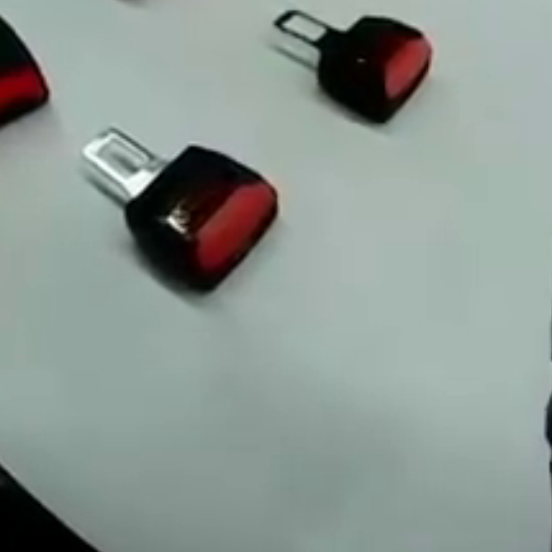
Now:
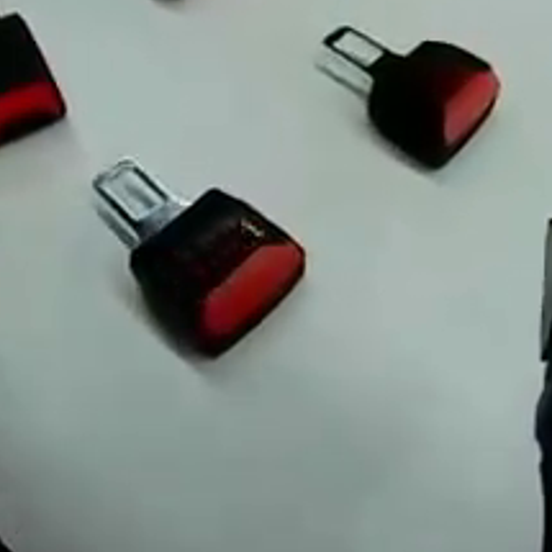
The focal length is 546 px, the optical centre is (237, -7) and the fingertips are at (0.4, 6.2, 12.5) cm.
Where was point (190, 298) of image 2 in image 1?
[181, 241]
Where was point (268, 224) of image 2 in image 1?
[244, 171]
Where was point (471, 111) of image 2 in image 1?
[408, 72]
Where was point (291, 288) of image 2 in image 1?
[269, 224]
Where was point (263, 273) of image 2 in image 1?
[242, 213]
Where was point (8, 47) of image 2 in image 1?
out of view
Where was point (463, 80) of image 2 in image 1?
[399, 47]
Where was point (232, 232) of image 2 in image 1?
[212, 180]
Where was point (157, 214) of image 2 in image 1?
[145, 171]
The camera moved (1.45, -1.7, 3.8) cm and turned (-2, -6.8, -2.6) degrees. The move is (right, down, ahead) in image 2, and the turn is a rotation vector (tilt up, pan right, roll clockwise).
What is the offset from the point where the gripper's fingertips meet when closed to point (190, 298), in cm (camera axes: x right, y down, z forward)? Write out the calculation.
Match in image 1: (181, 241)
Lens distortion: too large to triangulate
Estimated depth ≈ 16.4 cm
Right of the camera ≈ -1.6 cm
Down from the camera ≈ 10.4 cm
From the fingertips = (right, down, depth) - fingertips = (-1.6, 10.4, 16.4) - (0.4, 6.2, 12.5) = (-2.0, 4.2, 3.9) cm
Between the fingers? no
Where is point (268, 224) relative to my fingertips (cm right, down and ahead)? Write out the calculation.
Match in image 1: (244, 171)
Lens distortion: too large to triangulate
Estimated depth ≈ 18.7 cm
Right of the camera ≈ 1.1 cm
Down from the camera ≈ 8.5 cm
From the fingertips = (right, down, depth) - fingertips = (1.1, 8.5, 18.7) - (0.4, 6.2, 12.5) = (0.7, 2.3, 6.2) cm
Between the fingers? no
